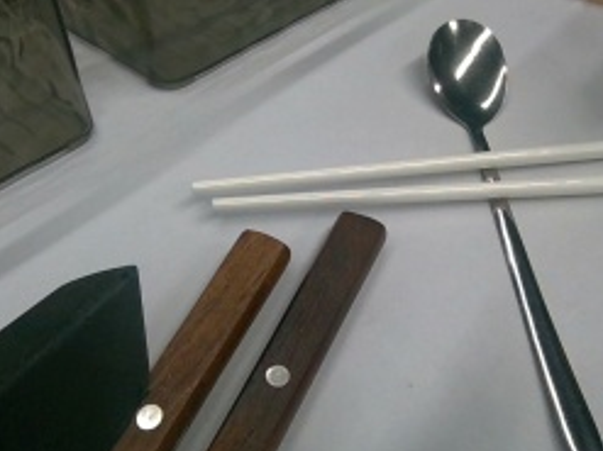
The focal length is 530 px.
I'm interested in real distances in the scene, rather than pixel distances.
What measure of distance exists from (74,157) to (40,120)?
17 mm

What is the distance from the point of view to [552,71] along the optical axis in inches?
9.80

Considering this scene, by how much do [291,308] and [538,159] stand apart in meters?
0.122

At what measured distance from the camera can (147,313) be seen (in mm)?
153

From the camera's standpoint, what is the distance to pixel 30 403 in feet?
0.205

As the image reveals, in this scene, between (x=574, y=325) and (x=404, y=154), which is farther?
(x=404, y=154)

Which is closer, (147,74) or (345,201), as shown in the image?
(345,201)

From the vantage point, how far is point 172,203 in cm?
18.1

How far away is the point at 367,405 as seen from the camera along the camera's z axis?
0.137m

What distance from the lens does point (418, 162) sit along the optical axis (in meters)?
0.196

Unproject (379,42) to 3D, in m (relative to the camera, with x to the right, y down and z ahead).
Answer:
(0.038, -0.087, 0.254)

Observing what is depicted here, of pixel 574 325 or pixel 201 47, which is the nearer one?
pixel 574 325

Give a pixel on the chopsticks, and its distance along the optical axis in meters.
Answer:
[433, 193], 0.186 meters

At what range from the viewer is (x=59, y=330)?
68 mm

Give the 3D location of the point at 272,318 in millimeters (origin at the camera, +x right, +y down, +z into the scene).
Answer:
(-8, 27, 152)

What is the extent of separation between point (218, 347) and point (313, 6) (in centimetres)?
18.7

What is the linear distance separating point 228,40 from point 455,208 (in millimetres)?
117

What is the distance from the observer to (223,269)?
0.495ft
